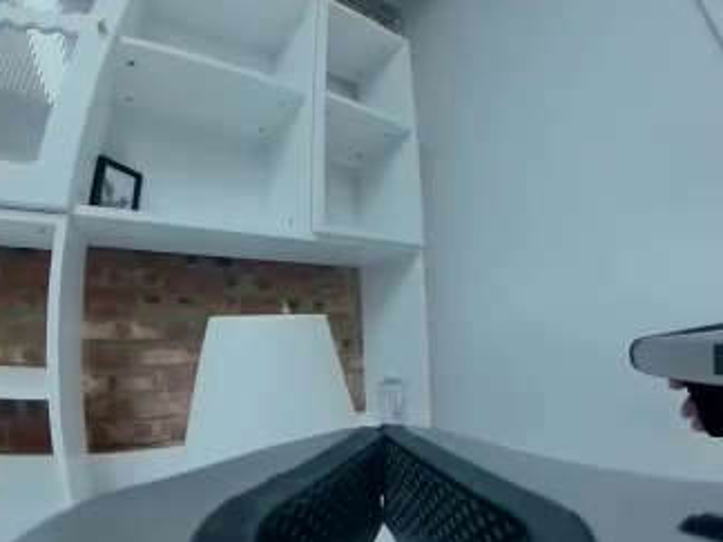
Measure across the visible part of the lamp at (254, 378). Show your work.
Physical size ≈ 16.8 cm
Opposite edges: (192, 395), (337, 357)
Size in the image = √((337 - 192)² + (395 - 357)²) = 150 px
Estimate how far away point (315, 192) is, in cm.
62.7
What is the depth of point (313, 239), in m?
0.620
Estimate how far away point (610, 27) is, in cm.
68.4
